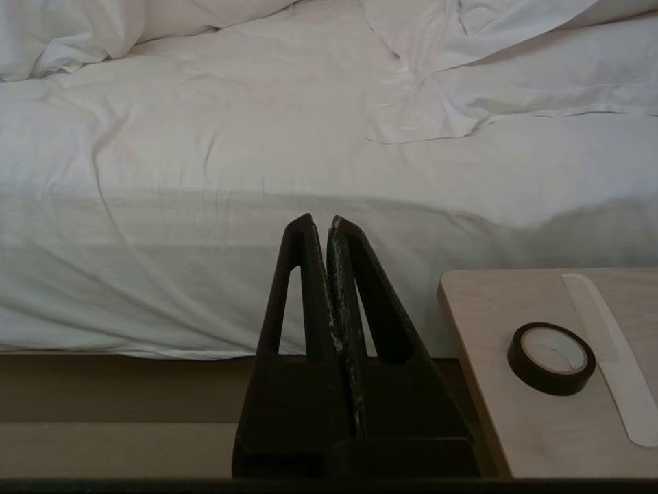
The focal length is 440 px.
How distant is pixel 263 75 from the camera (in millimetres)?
650

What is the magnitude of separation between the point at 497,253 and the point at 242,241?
0.266 m

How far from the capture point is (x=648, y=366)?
0.359m

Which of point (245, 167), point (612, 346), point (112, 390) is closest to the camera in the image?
point (612, 346)

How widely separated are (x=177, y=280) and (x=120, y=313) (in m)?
0.095

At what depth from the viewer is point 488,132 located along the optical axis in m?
0.501

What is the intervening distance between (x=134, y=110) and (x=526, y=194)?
0.463 metres

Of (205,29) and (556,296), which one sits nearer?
(556,296)

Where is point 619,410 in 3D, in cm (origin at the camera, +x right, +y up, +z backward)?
(20.5, -11.6, -32.9)

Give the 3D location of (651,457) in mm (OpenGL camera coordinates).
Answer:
(211, -139, -307)

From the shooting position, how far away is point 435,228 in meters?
0.460

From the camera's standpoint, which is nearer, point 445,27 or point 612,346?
point 612,346

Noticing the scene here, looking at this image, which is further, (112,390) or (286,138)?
(112,390)

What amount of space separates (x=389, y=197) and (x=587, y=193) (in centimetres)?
19.9

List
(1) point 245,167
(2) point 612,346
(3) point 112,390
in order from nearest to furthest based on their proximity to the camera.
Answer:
(2) point 612,346
(1) point 245,167
(3) point 112,390

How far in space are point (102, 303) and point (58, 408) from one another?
42.2cm

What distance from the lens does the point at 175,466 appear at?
764mm

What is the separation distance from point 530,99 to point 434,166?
14.7 centimetres

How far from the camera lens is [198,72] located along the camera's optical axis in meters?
0.662

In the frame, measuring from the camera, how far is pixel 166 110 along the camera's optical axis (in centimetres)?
53.6

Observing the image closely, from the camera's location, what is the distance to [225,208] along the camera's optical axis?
1.484 feet

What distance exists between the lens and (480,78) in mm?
510

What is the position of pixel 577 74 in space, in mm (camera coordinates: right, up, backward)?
(273, 191, -510)
